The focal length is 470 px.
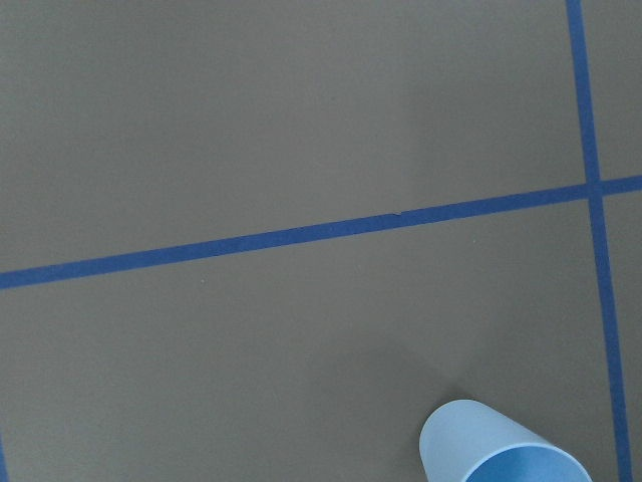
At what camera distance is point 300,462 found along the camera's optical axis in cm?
30.0

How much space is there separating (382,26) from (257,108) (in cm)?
9.4

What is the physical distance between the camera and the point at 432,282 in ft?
0.992

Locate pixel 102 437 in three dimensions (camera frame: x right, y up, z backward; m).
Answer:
(-0.136, -0.121, -0.289)

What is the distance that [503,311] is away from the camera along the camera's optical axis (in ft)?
1.009

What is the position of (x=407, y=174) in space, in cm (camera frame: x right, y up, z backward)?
(5.5, 4.4, -29.7)

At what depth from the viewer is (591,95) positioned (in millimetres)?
305

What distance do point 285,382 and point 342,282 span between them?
0.073 metres

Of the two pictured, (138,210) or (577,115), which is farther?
(577,115)

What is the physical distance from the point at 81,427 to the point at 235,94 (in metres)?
0.226

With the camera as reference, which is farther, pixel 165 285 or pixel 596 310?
pixel 596 310

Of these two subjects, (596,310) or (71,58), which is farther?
(596,310)

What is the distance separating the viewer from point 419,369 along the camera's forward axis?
30.5 centimetres

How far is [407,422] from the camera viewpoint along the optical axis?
12.03 inches

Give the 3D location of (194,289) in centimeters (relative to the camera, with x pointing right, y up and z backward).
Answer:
(-7.9, -2.9, -28.9)

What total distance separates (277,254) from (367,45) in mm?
142

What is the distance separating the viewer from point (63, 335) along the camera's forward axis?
0.284m

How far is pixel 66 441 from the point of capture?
0.941ft

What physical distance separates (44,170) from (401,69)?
22.6 cm

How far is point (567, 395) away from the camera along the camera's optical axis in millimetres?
315

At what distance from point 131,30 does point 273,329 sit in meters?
0.201
